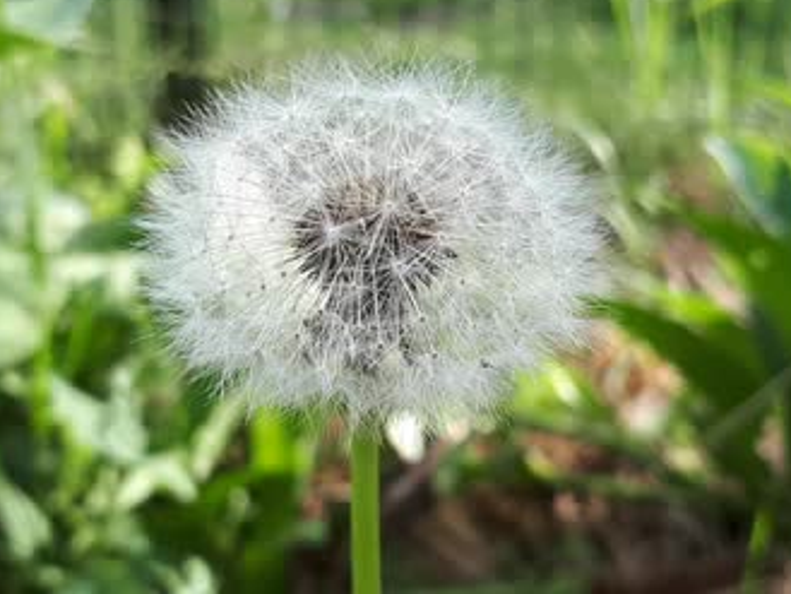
> Depth to the dandelion seed, please. Give it in inches.
8.4in
> Checking: how far is the point at (x=465, y=335) from my camera right now? Give it in inches.
8.4in
> Quick one: depth of the point at (x=575, y=229)? Give it in inches.
8.9in
> Tell me the distance between the camera and the point at (x=167, y=205). Give it in inches.
9.0in
> Say the depth of the point at (x=229, y=198). Give it in inches.
8.7in
